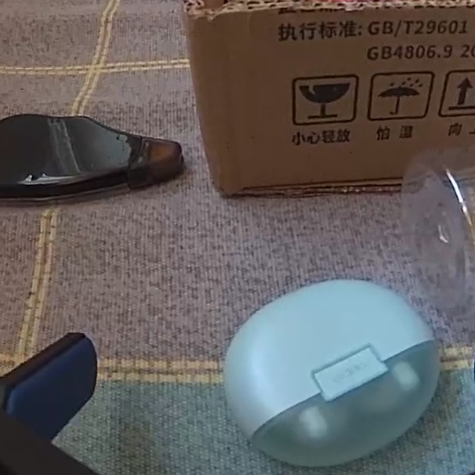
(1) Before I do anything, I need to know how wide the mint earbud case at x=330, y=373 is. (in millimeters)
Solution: 58 millimeters
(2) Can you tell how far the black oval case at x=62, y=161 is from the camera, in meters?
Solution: 0.212 meters
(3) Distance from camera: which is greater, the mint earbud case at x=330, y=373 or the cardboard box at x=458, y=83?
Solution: The cardboard box
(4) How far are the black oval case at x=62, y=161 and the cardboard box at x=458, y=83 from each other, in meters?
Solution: 0.146 meters
